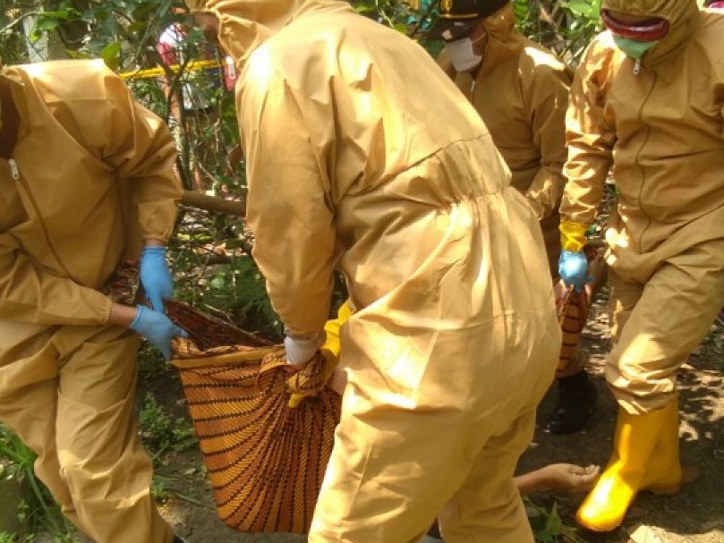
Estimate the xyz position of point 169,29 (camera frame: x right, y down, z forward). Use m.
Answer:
(-0.88, -1.10, 3.65)

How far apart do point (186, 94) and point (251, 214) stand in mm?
2304

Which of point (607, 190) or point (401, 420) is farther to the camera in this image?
point (607, 190)

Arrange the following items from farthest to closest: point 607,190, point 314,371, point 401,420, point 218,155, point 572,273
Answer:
point 607,190
point 218,155
point 572,273
point 314,371
point 401,420

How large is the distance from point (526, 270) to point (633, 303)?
144 centimetres

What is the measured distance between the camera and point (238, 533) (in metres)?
3.20

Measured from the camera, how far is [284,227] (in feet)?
6.03

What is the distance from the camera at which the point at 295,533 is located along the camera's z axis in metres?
2.82

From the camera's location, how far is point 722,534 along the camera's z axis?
296 cm

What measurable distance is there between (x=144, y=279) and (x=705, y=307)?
194cm

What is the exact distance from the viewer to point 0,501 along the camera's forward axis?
3.23 meters

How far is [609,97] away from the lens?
2922mm

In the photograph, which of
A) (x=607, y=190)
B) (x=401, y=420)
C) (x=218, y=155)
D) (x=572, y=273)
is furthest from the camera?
(x=607, y=190)

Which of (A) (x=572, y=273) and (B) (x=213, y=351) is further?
(A) (x=572, y=273)

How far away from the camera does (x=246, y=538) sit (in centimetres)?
316

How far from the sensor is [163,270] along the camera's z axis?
2.77 m

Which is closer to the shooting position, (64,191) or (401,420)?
(401,420)

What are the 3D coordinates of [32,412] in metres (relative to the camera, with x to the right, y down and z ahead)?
(-1.08, 0.46, 2.63)

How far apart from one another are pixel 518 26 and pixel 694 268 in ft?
7.33

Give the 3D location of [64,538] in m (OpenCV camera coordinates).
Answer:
(-1.20, 1.08, 3.25)

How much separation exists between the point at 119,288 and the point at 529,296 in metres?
1.55

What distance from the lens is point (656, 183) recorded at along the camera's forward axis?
2.88m

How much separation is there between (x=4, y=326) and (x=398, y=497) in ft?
4.87
